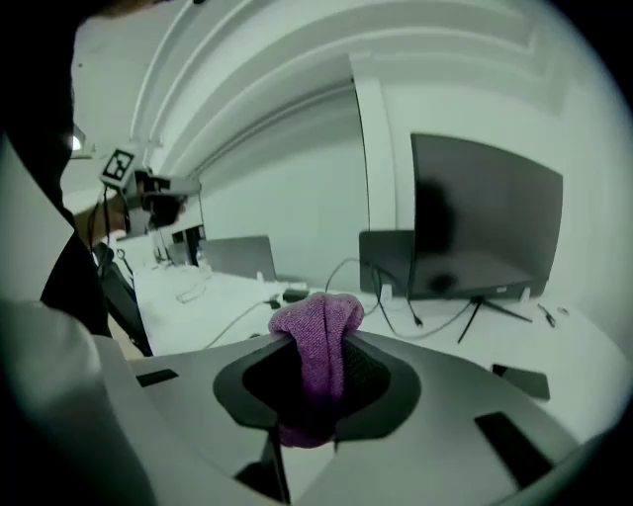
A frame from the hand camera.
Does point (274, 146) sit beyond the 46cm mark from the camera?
yep
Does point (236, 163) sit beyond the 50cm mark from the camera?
yep
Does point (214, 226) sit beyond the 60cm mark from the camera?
yep
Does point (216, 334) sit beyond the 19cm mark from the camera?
yep
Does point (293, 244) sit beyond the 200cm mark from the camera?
nope
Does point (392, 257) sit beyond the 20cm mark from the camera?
yep
